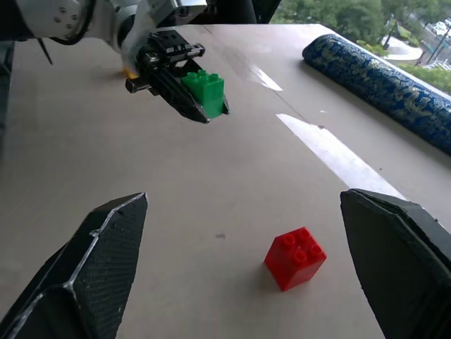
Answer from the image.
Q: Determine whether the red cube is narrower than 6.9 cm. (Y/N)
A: Y
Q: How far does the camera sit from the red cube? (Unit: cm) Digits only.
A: 20.8
